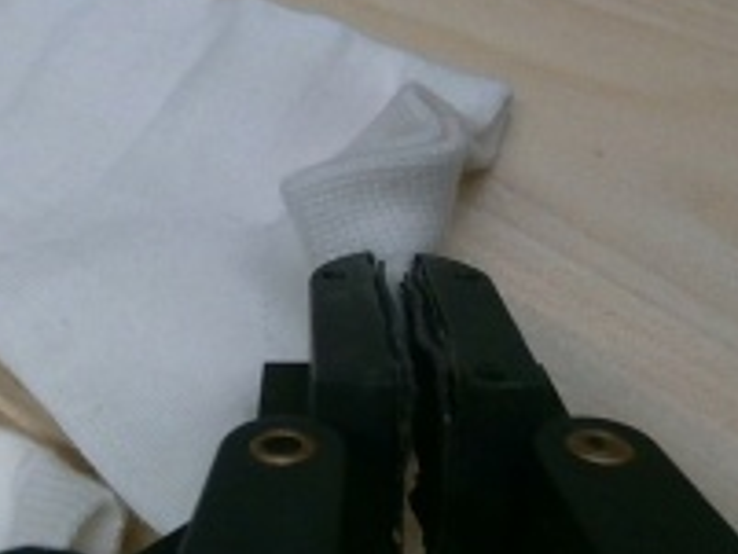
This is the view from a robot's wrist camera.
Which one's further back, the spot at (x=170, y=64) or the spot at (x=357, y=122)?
It would be the spot at (x=170, y=64).
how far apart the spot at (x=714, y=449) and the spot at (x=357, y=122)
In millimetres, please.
71 mm or so.
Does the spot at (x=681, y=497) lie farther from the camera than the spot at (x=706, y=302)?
No.
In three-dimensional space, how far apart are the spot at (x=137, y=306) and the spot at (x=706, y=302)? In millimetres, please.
It's about 85 mm.
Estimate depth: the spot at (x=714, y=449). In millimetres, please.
I'd say 116 mm.
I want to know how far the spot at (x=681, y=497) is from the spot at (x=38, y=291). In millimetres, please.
Around 86 mm.
